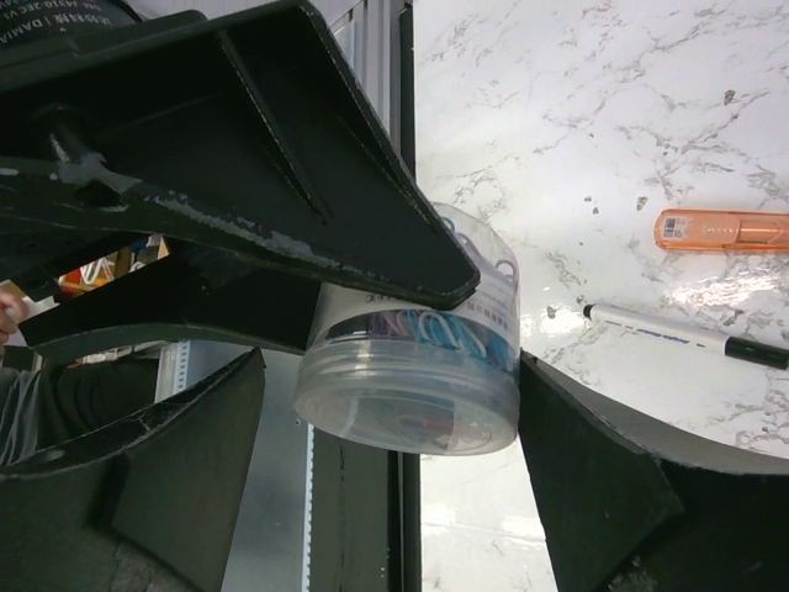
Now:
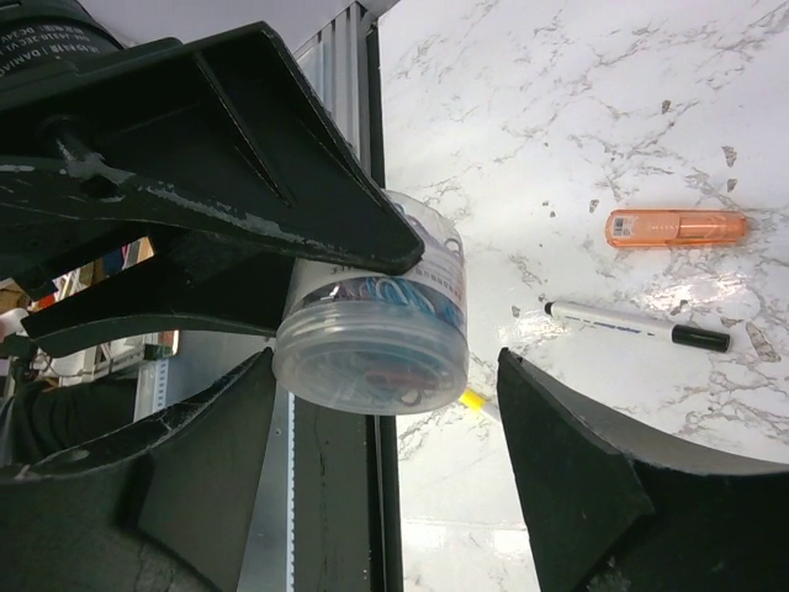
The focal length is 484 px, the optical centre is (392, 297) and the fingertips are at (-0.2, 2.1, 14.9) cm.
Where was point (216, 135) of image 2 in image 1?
[240, 130]
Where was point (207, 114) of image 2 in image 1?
[231, 105]
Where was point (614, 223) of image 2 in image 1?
[665, 224]
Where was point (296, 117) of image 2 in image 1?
[335, 113]
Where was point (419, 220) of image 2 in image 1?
[470, 238]
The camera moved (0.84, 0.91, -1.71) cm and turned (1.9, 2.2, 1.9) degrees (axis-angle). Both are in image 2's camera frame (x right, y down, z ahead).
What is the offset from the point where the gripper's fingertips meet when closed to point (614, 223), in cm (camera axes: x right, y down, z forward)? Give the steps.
Match in image 1: (665, 224)
Lens distortion: small
Without the rotation = (665, 224) rotated by (-1.9, -2.2, -1.9) degrees = (638, 233)
Parallax in x = 638 - 614 = 24 px
Pixels from centre = 638 - 392 = 246 px
Depth = (focal length · move right - pixels from centre · move ahead) / parallax = (484 · 0.84 - 246 · (-1.71)) / 24 = (406.56 - (-420.66)) / 24 = 827.22 / 24 = 34.5 cm
Right of the camera ≈ 16.0 cm
Down from the camera ≈ -5.3 cm
Offset = (right, down, depth) - fingertips = (16.0, -5.3, 34.5) - (-0.2, 2.1, 14.9) = (16.2, -7.4, 19.6) cm
Would closing now pinch that exact spot? no
